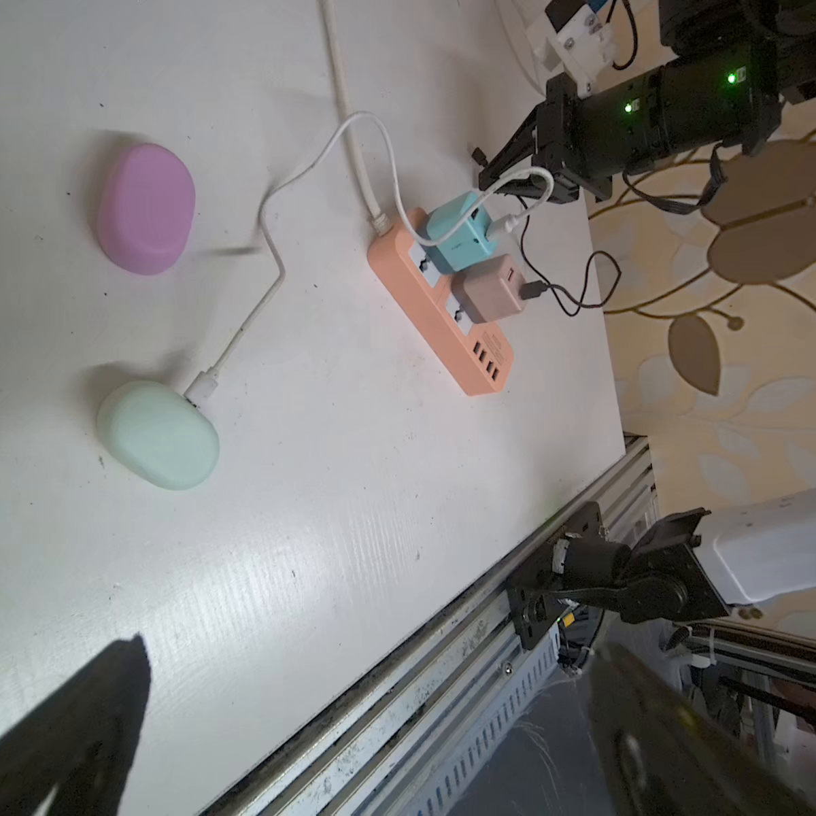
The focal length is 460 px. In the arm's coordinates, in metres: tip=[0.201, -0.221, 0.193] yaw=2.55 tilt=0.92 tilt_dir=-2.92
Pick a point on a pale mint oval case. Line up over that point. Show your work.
Pale mint oval case: at (154, 432)
Going straight down, the gripper lands at: (124, 559)
Gap right in the image ~ 0.002 m
Gap up in the image ~ 0.058 m
Image right, in the arm's axes = (cos(yaw), sin(yaw)) = (cos(2.55), sin(2.55)) = (-0.830, 0.558)
Image up, in the arm's axes = (-sin(yaw), cos(yaw)) = (-0.558, -0.830)
Move = gap right * image right + gap up * image up = 0.002 * (-0.830, 0.558) + 0.058 * (-0.558, -0.830) = (-0.034, -0.047) m
Goal = tip + move = (0.201, -0.221) + (-0.034, -0.047) = (0.167, -0.268) m
Length of the move = sqrt((-0.034)**2 + (-0.047)**2) = 0.058 m
Lined up before the move (within 0.02 m)? 0.058 >= 0.02, so no
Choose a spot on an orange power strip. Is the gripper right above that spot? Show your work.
Orange power strip: at (472, 347)
Going straight down, the gripper lands at: (124, 559)
Gap right in the image ~ 0.241 m
Gap up in the image ~ 0.138 m
Image right, in the arm's axes = (cos(yaw), sin(yaw)) = (cos(2.55), sin(2.55)) = (-0.830, 0.558)
Image up, in the arm's axes = (-sin(yaw), cos(yaw)) = (-0.558, -0.830)
Move = gap right * image right + gap up * image up = 0.241 * (-0.830, 0.558) + 0.138 * (-0.558, -0.830) = (-0.277, 0.020) m
Goal = tip + move = (0.201, -0.221) + (-0.277, 0.020) = (-0.076, -0.201) m
Length of the move = sqrt((-0.277)**2 + 0.020**2) = 0.278 m
Lined up (within 0.02 m)? 0.278 >= 0.02, so no
